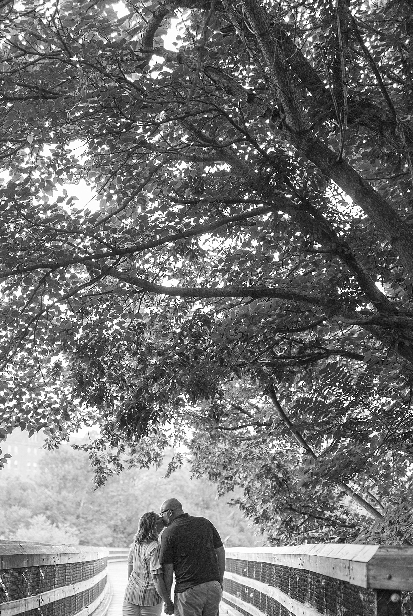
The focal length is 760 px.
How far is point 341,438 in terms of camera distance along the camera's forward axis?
989cm

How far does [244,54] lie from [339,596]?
5.96m

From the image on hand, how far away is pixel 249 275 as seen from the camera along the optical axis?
9.60 meters

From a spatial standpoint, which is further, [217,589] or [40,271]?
[40,271]

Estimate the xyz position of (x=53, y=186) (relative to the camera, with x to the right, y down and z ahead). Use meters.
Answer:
(-1.92, -1.53, 9.59)

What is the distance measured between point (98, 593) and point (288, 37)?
12.7 m

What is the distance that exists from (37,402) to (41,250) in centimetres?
339

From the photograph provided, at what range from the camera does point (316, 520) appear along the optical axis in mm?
13382

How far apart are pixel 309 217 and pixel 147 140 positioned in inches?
77.3

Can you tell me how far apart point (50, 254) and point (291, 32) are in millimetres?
3324

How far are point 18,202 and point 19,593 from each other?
405cm

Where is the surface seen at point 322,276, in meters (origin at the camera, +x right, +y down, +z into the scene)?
(1.42, -0.39, 9.49)

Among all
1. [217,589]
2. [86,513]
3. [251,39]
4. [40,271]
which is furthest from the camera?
[86,513]

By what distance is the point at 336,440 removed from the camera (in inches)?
357

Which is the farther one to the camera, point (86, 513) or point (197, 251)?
point (86, 513)

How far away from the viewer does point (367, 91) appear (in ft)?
26.6

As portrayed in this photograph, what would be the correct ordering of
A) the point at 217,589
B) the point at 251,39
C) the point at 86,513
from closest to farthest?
the point at 217,589
the point at 251,39
the point at 86,513

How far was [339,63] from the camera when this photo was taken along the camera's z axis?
7557 mm

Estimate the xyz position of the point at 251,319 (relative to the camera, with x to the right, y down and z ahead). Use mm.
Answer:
(513, 138, 8707)

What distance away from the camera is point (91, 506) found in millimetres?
75472

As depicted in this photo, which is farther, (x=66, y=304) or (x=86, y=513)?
(x=86, y=513)

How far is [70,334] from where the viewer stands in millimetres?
9276

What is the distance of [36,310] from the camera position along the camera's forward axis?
9251 millimetres
